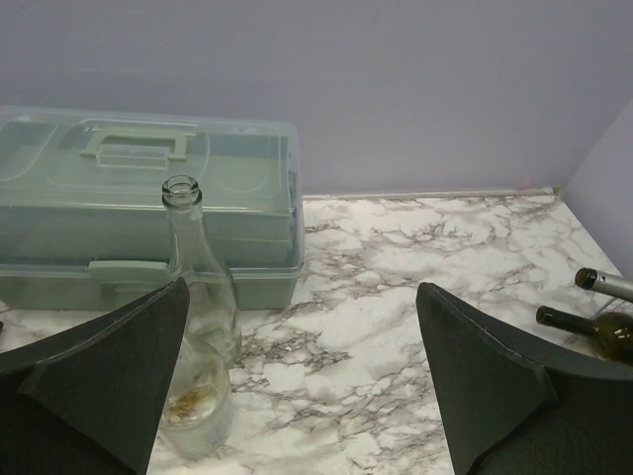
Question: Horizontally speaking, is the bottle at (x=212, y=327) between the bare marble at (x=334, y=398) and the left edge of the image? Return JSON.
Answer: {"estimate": "yes"}

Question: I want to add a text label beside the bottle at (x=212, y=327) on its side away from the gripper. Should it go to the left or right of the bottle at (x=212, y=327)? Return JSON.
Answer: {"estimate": "left"}

